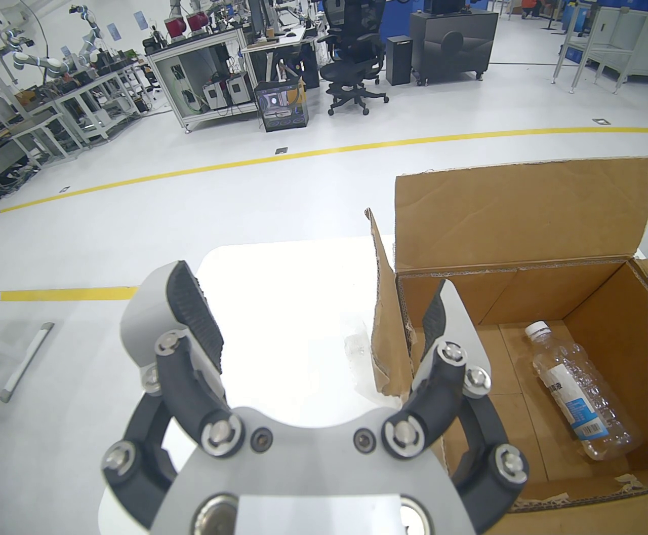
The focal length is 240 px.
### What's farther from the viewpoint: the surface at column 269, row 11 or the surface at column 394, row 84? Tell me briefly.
The surface at column 394, row 84 is farther.

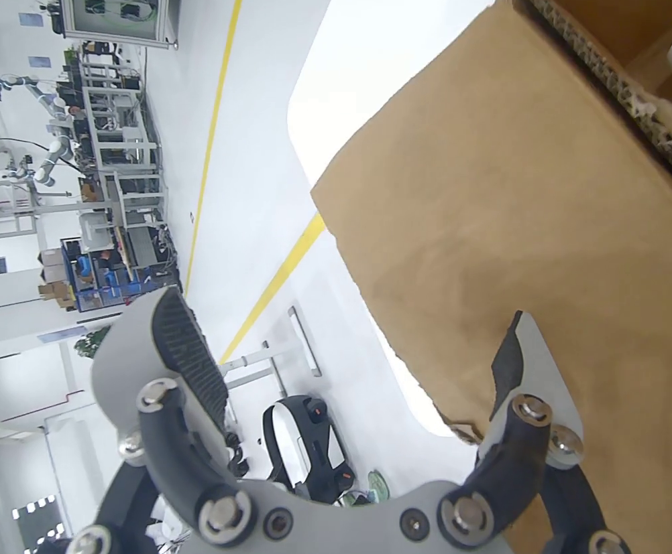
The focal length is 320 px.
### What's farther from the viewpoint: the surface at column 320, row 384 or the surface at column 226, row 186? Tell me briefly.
The surface at column 226, row 186 is farther.

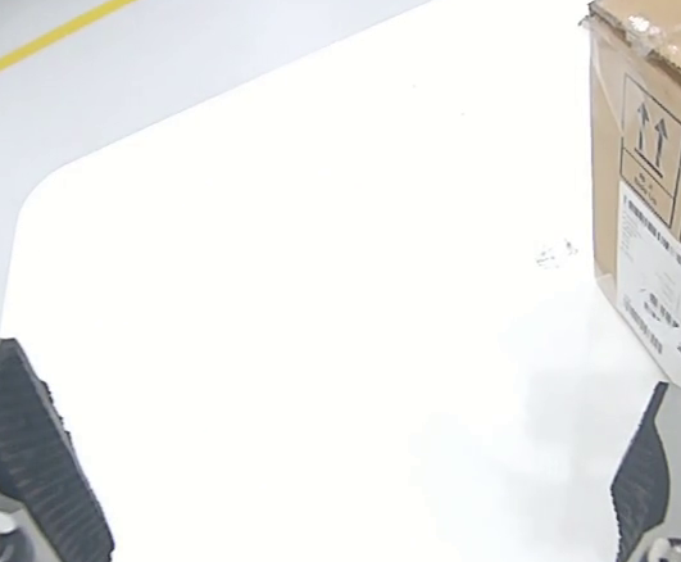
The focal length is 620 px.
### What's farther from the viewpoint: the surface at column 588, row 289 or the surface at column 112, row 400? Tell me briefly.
The surface at column 112, row 400 is farther.

